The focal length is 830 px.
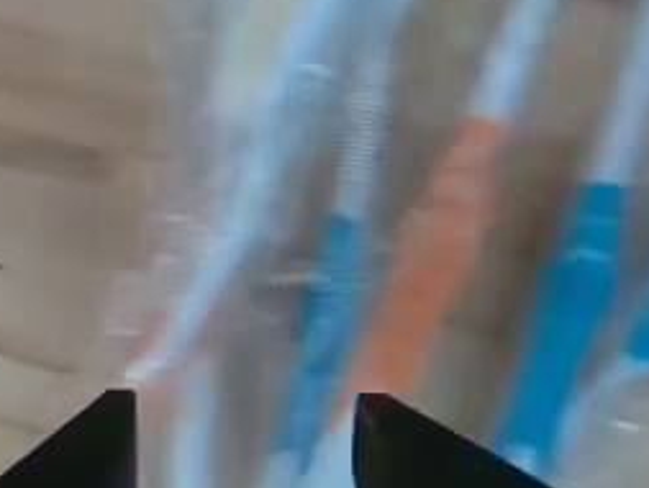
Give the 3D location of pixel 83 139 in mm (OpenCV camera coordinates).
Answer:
(-47, -20, 155)

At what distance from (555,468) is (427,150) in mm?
67

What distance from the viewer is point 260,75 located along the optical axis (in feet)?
0.493

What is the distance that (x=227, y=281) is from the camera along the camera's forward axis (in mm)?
165

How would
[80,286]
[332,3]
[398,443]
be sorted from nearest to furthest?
[398,443], [332,3], [80,286]

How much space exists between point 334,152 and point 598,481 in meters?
0.087

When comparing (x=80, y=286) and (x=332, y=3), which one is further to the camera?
(x=80, y=286)

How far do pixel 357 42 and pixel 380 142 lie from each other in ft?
0.060

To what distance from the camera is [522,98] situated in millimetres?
151

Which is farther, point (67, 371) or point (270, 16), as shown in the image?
point (67, 371)

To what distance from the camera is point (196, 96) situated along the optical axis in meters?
0.152

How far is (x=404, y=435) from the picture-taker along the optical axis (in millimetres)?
92

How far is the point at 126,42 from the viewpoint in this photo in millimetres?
149

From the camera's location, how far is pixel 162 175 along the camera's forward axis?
158mm

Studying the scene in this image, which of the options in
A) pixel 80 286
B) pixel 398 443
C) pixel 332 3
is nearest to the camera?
pixel 398 443

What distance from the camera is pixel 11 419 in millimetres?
179

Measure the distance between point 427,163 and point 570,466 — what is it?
0.070 m

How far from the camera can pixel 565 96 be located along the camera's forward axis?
151 millimetres

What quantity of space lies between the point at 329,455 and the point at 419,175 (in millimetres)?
58

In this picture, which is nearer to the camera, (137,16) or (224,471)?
(137,16)

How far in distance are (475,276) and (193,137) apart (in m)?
0.059

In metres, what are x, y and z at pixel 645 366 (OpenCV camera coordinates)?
(0.058, 0.023, 0.167)

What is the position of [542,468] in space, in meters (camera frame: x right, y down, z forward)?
(0.040, 0.043, 0.166)
